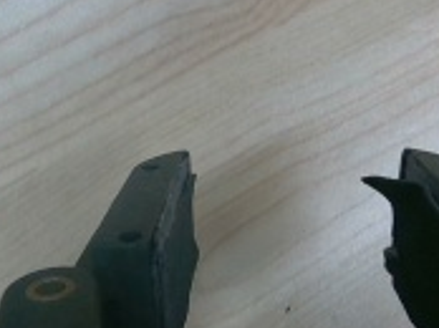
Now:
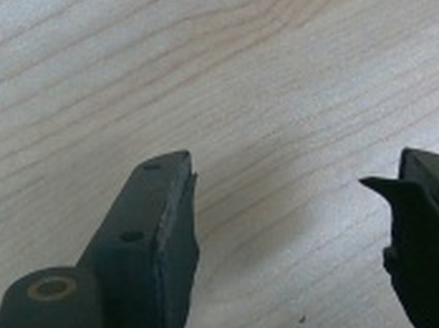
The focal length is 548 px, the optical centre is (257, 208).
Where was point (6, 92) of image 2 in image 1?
[2, 88]
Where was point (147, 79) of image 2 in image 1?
[136, 75]
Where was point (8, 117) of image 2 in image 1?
[4, 112]
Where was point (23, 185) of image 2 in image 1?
[18, 177]
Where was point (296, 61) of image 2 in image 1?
[280, 57]
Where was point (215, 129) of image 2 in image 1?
[201, 123]
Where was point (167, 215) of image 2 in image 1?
on the gripper
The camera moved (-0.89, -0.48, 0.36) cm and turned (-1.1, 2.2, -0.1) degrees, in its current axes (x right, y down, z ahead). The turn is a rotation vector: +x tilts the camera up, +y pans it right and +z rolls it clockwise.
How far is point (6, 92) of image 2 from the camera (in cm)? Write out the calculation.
In image 1: (2, 88)
Lens distortion: small
Without the rotation = (2, 88) rotated by (1.1, -2.2, 0.1) degrees = (-25, 74)
Disparity in x = -25 - 6 = -31 px
Pixels from centre = -25 - 257 = -282 px
Depth = (focal length × move right - pixels from centre × move ahead) / disparity = (548 × (-0.89) - (-282) × 0.36) / (-31) = (-487.72 - (-101.52)) / (-31) = -386.2 / (-31) = 12.5 cm
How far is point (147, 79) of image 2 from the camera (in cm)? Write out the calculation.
In image 1: (136, 75)
Lens distortion: small
Without the rotation = (136, 75) rotated by (1.1, -2.2, 0.1) degrees = (113, 62)
Disparity in x = 113 - 147 = -34 px
Pixels from centre = 113 - 257 = -144 px
Depth = (focal length × move right - pixels from centre × move ahead) / disparity = (548 × (-0.89) - (-144) × 0.36) / (-34) = (-487.72 - (-51.84)) / (-34) = -435.88 / (-34) = 12.8 cm
